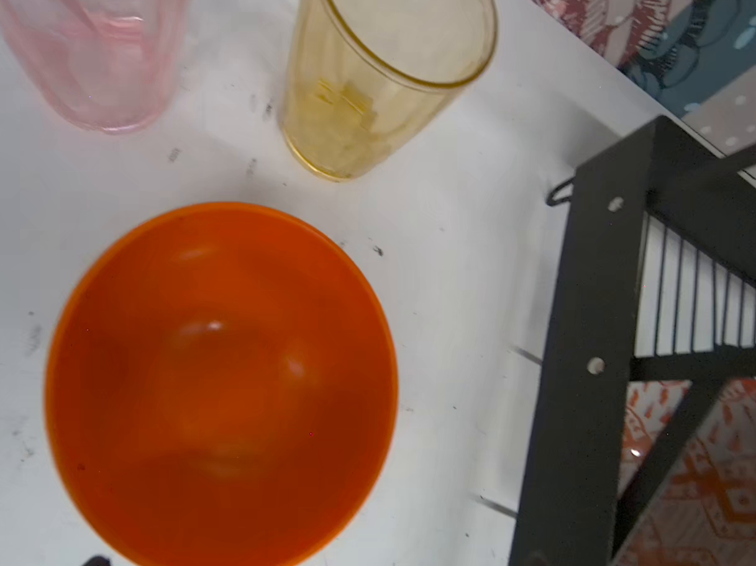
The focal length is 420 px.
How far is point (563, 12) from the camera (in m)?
0.371
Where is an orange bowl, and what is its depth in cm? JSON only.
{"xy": [220, 379], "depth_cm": 17.8}
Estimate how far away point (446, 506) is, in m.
0.231
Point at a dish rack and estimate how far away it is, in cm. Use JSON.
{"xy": [701, 291], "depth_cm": 30.7}
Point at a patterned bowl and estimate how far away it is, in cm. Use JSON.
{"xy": [742, 565], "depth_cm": 19.6}
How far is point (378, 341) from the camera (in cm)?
15.5
